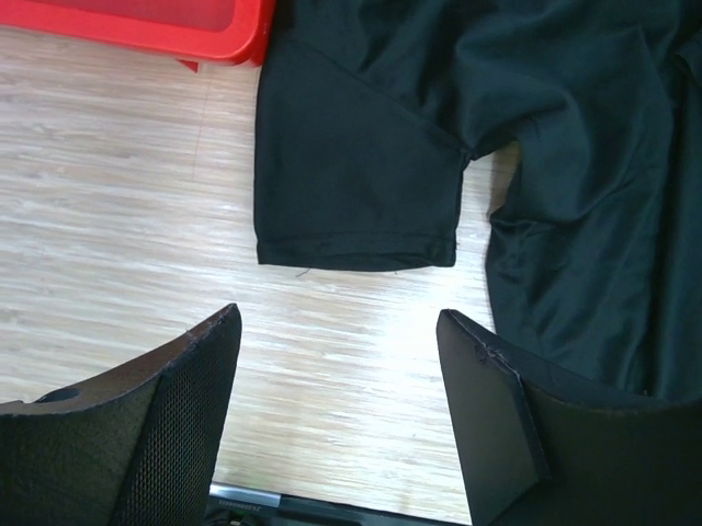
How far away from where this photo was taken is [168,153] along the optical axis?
0.300 meters

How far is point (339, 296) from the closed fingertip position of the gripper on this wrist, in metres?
0.158

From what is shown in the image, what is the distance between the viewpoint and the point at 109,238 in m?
0.312

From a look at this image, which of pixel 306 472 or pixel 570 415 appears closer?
pixel 570 415

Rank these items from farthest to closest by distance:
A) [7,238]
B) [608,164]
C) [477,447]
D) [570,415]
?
1. [7,238]
2. [608,164]
3. [477,447]
4. [570,415]

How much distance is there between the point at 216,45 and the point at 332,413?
25.1cm

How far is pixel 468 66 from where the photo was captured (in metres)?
0.251

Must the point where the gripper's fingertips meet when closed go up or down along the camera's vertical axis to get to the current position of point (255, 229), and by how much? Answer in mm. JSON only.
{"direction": "up", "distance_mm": 43}

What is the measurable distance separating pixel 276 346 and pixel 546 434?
0.260 metres

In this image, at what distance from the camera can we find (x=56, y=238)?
31.6cm

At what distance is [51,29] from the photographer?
216mm

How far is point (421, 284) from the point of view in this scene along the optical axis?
30.1cm

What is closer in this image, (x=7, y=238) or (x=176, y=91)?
(x=176, y=91)

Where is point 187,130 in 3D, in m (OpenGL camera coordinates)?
(-0.114, 0.093, -0.297)

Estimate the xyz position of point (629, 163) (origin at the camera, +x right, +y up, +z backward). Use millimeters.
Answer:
(170, 62, -261)

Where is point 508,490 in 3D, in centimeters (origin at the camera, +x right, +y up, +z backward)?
(3.3, -4.7, -8.9)

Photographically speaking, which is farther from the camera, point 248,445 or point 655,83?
point 248,445

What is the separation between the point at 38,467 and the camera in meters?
0.052

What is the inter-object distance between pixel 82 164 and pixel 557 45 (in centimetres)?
33.1

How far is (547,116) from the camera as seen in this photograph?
0.804 feet

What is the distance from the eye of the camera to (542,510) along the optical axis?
78 millimetres

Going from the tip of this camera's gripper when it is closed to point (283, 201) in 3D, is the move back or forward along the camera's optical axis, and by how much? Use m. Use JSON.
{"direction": "forward", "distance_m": 0.143}

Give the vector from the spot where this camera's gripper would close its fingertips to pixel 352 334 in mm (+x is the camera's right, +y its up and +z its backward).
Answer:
(4, -32, -161)

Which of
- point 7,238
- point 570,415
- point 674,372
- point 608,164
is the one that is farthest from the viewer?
point 7,238

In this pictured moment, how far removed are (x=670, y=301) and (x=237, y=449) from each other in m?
0.325

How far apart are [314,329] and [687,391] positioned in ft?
0.858

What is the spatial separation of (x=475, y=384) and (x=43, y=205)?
33.7 centimetres
